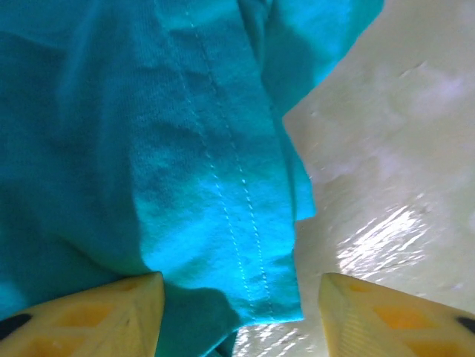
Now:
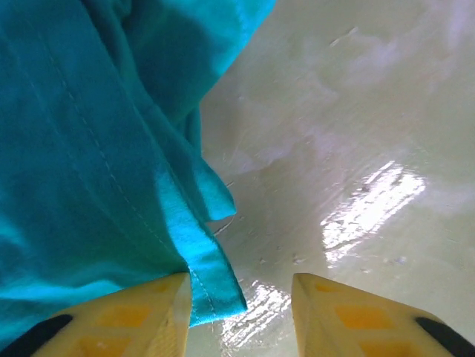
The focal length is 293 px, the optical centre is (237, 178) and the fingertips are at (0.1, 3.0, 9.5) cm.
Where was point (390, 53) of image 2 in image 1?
[456, 88]
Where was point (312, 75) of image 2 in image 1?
[382, 100]
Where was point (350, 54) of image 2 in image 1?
[418, 85]
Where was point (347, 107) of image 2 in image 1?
[412, 133]
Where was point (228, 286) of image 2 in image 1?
[292, 292]
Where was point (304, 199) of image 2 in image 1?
[365, 216]
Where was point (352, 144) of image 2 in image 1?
[414, 168]
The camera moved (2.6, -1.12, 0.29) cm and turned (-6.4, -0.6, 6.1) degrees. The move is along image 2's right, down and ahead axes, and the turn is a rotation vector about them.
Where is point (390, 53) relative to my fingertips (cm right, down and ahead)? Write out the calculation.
Same point in image 1: (456, 88)
Lens distortion: small
Without the rotation = (456, 88) rotated by (6.4, 0.6, -6.1) degrees = (458, 25)
Disparity in x = 458 − 390 = 68 px
Pixels from centre = 458 − 237 = 221 px
Depth = (focal length × move right − pixels from centre × move ahead) ÷ disparity = (293 × 2.6 − 221 × 0.29) ÷ 68 = (761.8 − 64.09) ÷ 68 = 697.71 ÷ 68 = 10.3 cm
Right of the camera = (x − centre x) × depth ÷ focal length = (390 − 237) × 10.3 ÷ 293 = 5.4 cm
Down from the camera = (y − centre y) × depth ÷ focal length = (53 − 178) × 10.3 ÷ 293 = -4.4 cm
From the fingertips = (right, down, depth) − fingertips = (5.4, -4.4, 10.3) − (0.1, 3.0, 9.5) = (5.3, -7.4, 0.8) cm
Is that point where the fingertips would close? no
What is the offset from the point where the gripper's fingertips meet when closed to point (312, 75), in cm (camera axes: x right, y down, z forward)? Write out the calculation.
Same point in image 1: (382, 100)
Lens distortion: small
Without the rotation = (382, 100) rotated by (6.4, 0.6, -6.1) degrees = (380, 47)
Disparity in x = 380 − 312 = 68 px
Pixels from centre = 380 − 237 = 143 px
Depth = (focal length × move right − pixels from centre × move ahead) ÷ disparity = (293 × 2.6 − 143 × 0.29) ÷ 68 = (761.8 − 41.47) ÷ 68 = 720.33 ÷ 68 = 10.6 cm
Right of the camera = (x − centre x) × depth ÷ focal length = (312 − 237) × 10.6 ÷ 293 = 2.7 cm
Down from the camera = (y − centre y) × depth ÷ focal length = (75 − 178) × 10.6 ÷ 293 = -3.7 cm
From the fingertips = (right, down, depth) − fingertips = (2.7, -3.7, 10.6) − (0.1, 3.0, 9.5) = (2.6, -6.7, 1.1) cm
Is that point where the fingertips would close? no
